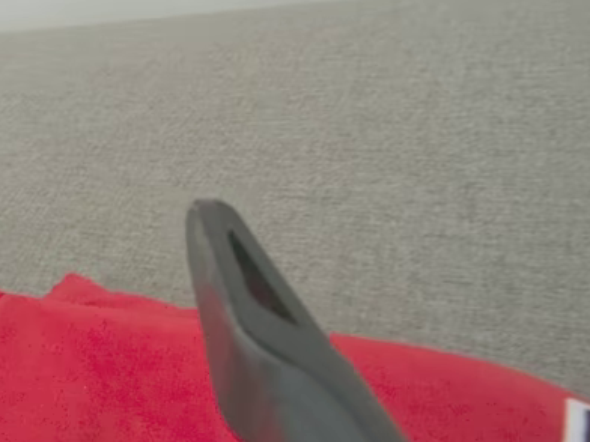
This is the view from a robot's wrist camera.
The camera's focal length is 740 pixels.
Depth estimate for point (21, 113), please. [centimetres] Around 33.2 centimetres.
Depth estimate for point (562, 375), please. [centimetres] Around 19.5 centimetres.
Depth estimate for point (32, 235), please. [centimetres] Around 25.7 centimetres.
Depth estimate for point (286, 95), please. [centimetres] Around 30.8 centimetres.
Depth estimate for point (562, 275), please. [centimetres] Around 21.8 centimetres.
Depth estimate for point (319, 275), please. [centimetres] Around 22.7 centimetres.
